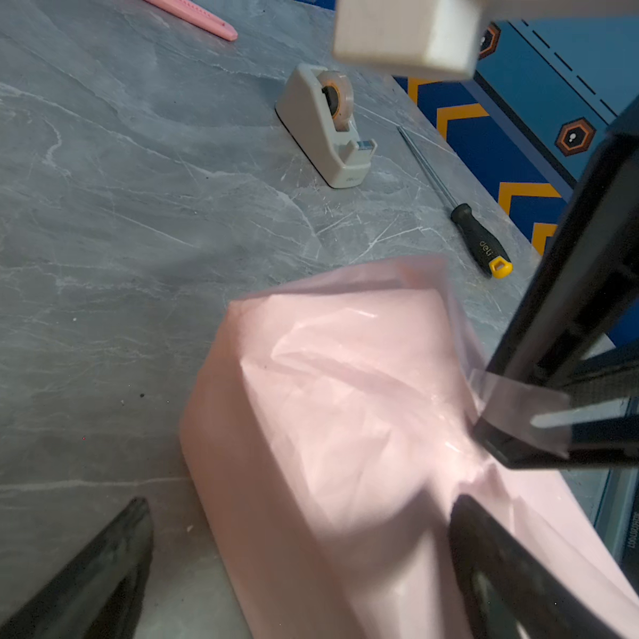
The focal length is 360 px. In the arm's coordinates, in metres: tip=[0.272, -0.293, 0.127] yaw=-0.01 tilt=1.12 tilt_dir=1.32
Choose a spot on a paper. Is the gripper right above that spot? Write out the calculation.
Paper: pixel (329, 414)
Going straight down, the gripper lands at: (300, 520)
Offset right in the image: about 0.001 m
Offset up in the image: about 0.022 m
Image right, in the arm's axes = (cos(yaw), sin(yaw)) = (cos(-0.01), sin(-0.01)) = (1.000, -0.010)
Image up, in the arm's axes = (-sin(yaw), cos(yaw)) = (0.010, 1.000)
Move = offset right * image right + offset up * image up = 0.001 * (1.000, -0.010) + 0.022 * (0.010, 1.000) = (0.001, 0.022) m
Target = tip + move = (0.272, -0.293) + (0.001, 0.022) = (0.273, -0.271) m
Distance to move = sqrt(0.001^2 + 0.022^2) = 0.022 m
Lined up (within 0.02 m)? 0.022 >= 0.02, so no
